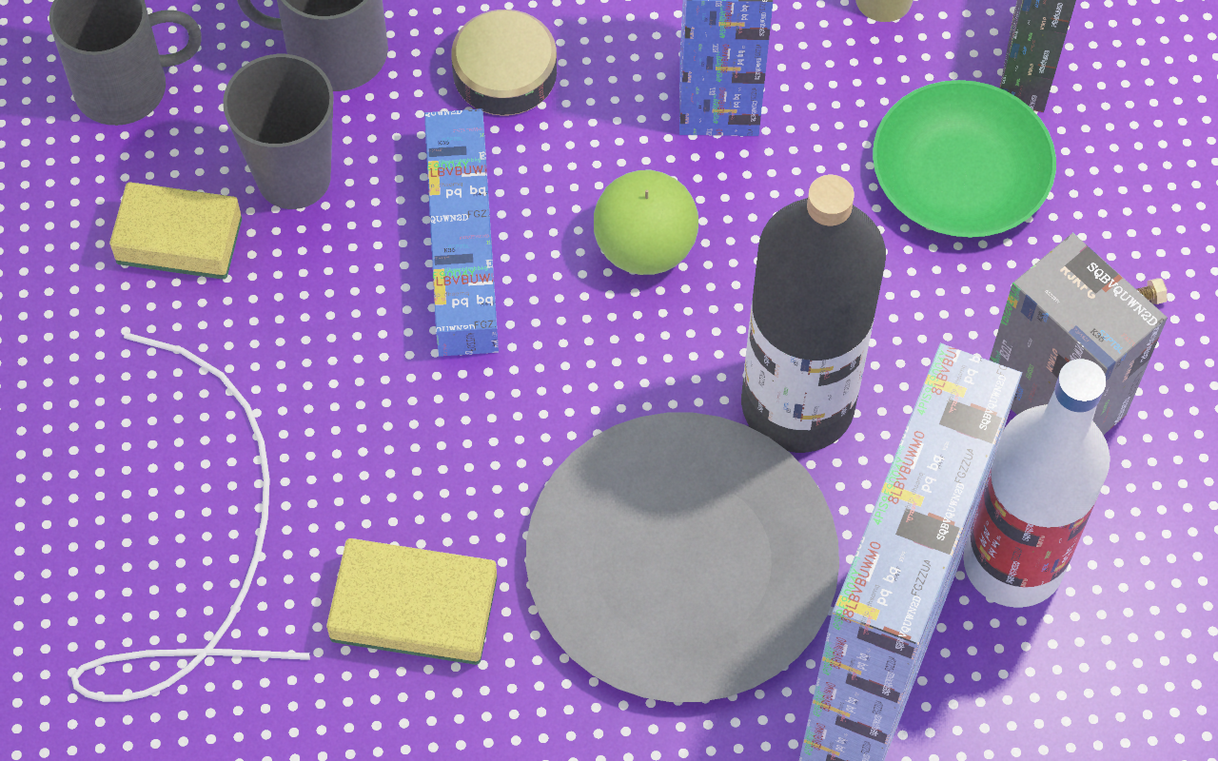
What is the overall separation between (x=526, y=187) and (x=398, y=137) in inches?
4.51

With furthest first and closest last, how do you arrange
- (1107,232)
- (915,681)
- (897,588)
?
(1107,232)
(915,681)
(897,588)

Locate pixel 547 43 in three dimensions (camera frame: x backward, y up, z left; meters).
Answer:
(-2.085, 0.272, 0.050)

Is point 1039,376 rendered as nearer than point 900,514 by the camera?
No

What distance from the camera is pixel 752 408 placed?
6.376ft

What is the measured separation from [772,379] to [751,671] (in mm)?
212

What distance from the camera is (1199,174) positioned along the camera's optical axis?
2074mm

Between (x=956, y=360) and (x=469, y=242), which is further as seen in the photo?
(x=469, y=242)

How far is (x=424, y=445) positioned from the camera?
196.4cm

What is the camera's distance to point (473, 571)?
6.194ft

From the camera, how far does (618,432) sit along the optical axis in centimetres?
195.3

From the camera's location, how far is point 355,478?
76.84 inches

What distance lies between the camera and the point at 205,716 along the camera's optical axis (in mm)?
1867

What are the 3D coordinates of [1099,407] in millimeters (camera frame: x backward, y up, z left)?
(-1888, -20, -359)

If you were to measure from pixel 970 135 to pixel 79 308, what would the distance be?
722 millimetres

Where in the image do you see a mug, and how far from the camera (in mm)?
(123, 68), 2025 mm

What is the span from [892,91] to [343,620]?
63.5cm

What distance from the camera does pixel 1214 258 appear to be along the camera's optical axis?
2040 millimetres
